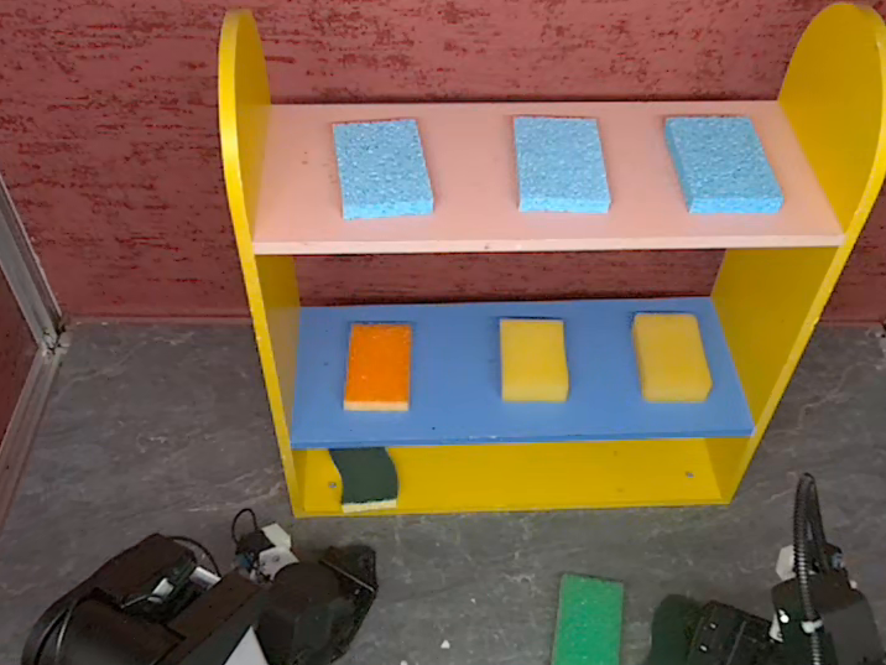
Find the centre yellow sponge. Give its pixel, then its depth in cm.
(670, 353), 98.4 cm
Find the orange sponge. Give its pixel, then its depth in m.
(380, 357), 0.985 m
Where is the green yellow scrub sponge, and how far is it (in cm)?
(588, 647), 92.6 cm
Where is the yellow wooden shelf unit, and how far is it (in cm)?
(525, 305), 103.1 cm
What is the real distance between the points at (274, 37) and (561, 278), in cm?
47.4
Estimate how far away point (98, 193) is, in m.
1.11
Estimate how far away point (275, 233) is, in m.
0.74
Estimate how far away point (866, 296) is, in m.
1.23
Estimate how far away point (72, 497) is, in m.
1.07
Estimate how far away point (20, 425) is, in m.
1.19
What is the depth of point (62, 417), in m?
1.15
